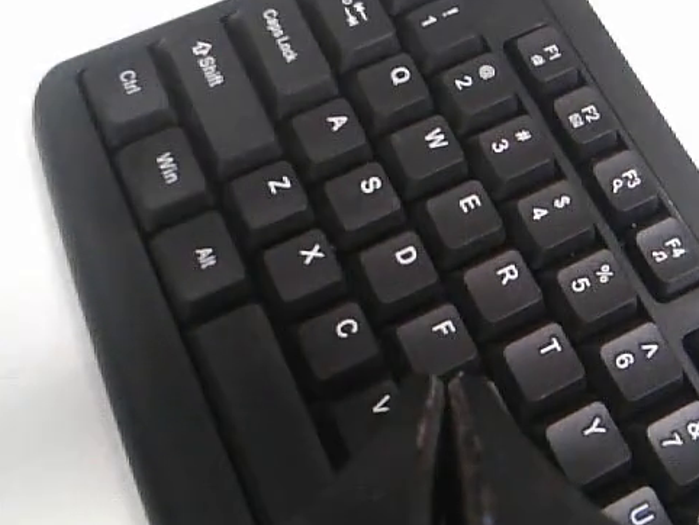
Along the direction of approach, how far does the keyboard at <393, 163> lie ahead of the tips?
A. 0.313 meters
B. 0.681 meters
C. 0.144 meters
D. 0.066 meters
D. 0.066 meters
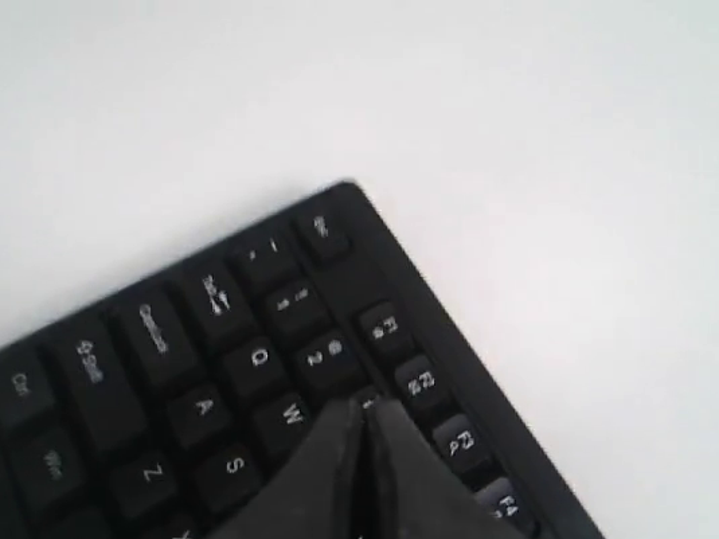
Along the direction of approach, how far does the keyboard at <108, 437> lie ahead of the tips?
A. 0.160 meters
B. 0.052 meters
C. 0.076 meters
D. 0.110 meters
B. 0.052 meters
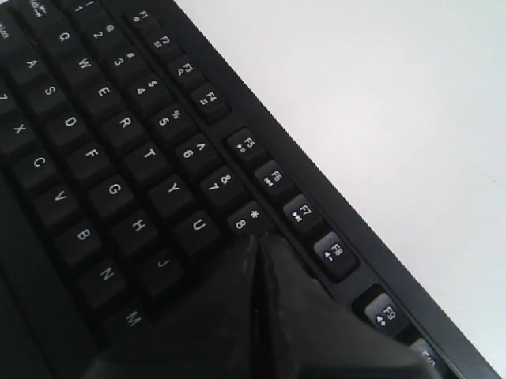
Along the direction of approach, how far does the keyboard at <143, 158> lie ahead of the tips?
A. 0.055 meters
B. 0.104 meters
A. 0.055 meters
